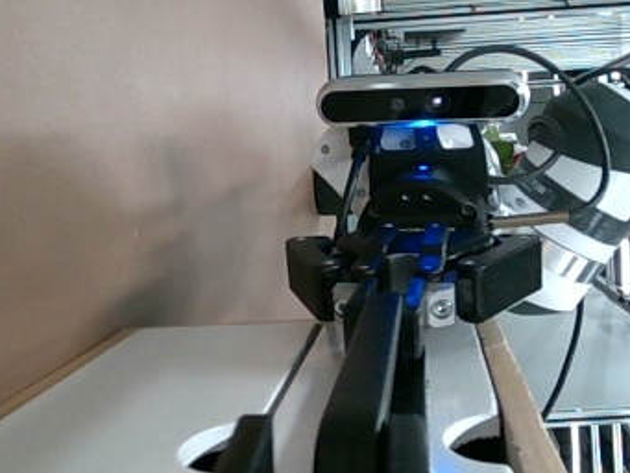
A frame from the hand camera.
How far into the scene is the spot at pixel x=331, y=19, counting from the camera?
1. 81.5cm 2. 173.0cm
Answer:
2
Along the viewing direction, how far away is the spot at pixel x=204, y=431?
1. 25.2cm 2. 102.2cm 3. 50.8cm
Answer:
1
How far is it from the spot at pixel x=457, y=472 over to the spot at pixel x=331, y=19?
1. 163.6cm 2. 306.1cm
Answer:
1
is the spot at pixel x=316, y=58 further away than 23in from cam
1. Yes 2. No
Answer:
1
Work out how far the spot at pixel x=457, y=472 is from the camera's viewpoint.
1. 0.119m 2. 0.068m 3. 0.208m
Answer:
3
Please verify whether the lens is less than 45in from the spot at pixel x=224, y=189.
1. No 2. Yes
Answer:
2
